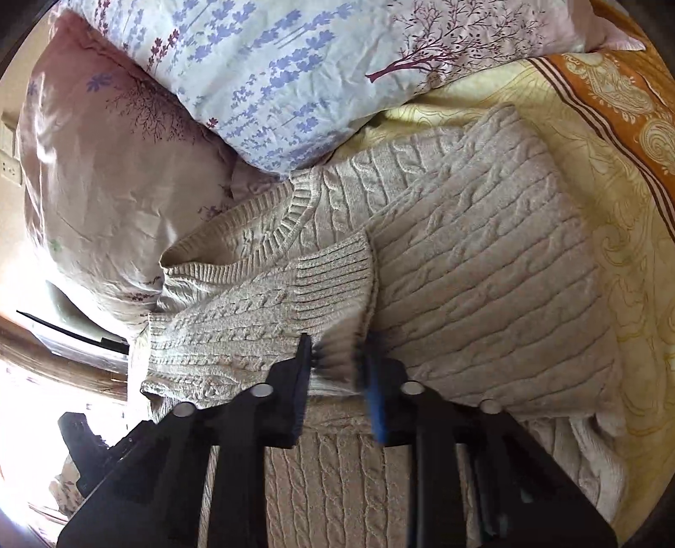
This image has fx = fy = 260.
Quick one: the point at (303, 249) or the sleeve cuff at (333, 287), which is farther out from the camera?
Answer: The point at (303, 249)
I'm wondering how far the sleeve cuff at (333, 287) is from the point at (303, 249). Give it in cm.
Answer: 5.6 centimetres
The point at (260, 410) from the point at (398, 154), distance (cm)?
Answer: 15.4 centimetres
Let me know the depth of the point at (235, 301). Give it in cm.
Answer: 18.8 centimetres
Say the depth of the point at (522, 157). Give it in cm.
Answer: 8.8 centimetres
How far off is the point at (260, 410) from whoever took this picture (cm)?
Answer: 7.1 centimetres
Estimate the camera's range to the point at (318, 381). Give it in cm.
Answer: 11.7 centimetres
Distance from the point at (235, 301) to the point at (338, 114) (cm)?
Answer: 15.7 centimetres
